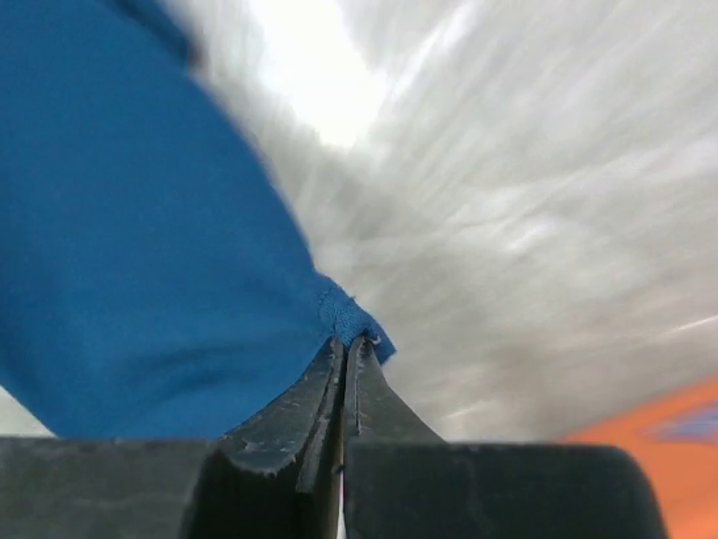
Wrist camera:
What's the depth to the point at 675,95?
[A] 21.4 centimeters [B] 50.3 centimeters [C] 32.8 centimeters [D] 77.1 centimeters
C
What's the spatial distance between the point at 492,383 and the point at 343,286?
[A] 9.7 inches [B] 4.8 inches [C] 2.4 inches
B
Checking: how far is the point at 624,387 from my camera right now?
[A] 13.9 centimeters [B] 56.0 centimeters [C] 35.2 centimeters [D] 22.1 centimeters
C
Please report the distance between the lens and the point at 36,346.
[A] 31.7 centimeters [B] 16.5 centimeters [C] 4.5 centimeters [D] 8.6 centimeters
A
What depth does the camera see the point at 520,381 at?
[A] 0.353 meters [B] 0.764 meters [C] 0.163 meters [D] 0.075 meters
A
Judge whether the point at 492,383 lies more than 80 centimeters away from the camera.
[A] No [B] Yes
A
